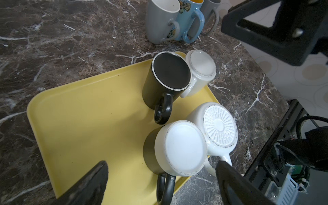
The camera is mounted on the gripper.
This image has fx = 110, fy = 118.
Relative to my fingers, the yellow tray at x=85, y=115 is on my left.
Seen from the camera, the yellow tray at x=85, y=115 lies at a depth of 222 millimetres.
